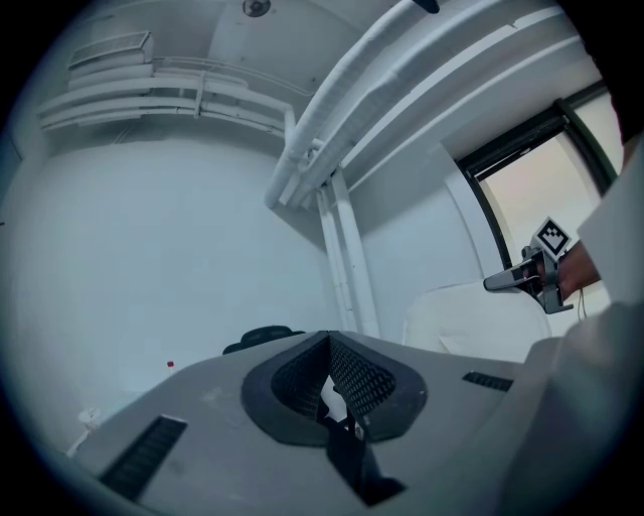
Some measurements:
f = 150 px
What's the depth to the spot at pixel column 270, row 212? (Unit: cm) Close to 113.2 centimetres.
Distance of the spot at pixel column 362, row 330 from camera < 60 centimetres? No.
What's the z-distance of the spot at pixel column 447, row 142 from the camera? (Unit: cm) Somewhere near 55.6 centimetres.
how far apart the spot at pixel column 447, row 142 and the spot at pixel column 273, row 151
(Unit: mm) They're about 1493 millimetres apart.
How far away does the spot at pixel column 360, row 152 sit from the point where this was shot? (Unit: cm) Maybe 86.2 centimetres.
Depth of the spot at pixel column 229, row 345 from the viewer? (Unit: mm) Roughly 698 millimetres from the viewpoint.
